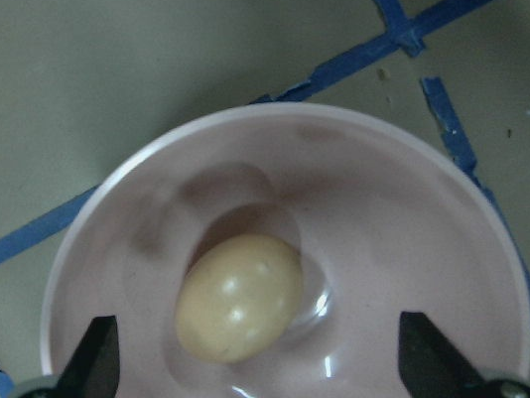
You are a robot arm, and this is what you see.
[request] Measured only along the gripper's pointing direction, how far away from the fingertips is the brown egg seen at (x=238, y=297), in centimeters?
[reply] About 1.4 cm.
